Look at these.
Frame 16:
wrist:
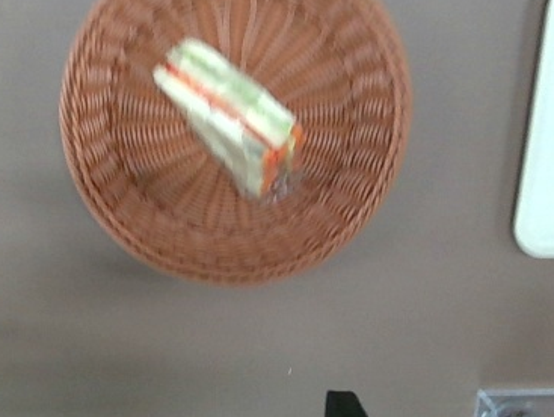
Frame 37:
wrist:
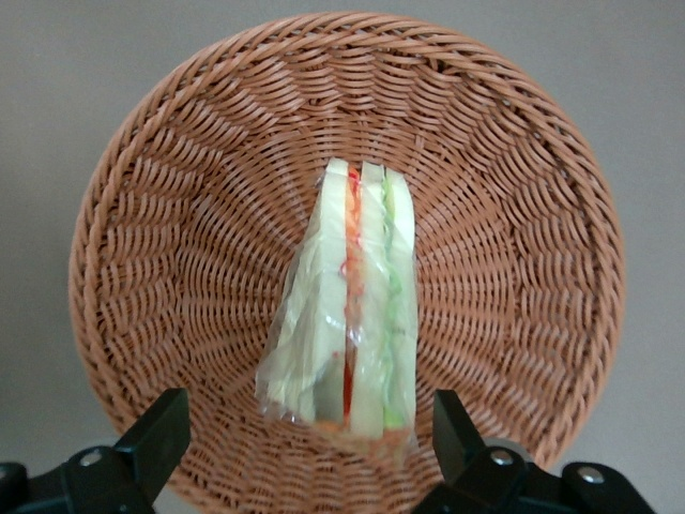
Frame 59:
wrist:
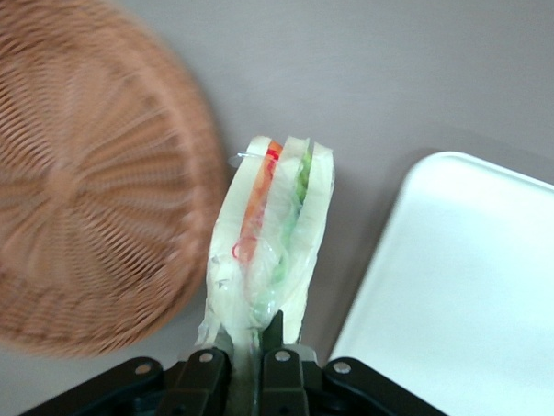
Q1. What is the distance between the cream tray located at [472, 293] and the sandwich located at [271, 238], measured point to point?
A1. The straight-line distance between the cream tray located at [472, 293] and the sandwich located at [271, 238] is 263 mm.

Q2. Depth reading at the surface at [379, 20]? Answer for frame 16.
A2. The distance from the camera to the surface at [379, 20] is 488 mm.

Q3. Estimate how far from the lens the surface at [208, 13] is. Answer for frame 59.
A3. The surface at [208, 13] appears at a camera distance of 287 mm.

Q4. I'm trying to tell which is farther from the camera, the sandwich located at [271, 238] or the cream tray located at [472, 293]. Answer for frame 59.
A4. For the sandwich located at [271, 238] versus the cream tray located at [472, 293], the deeper object is the cream tray.

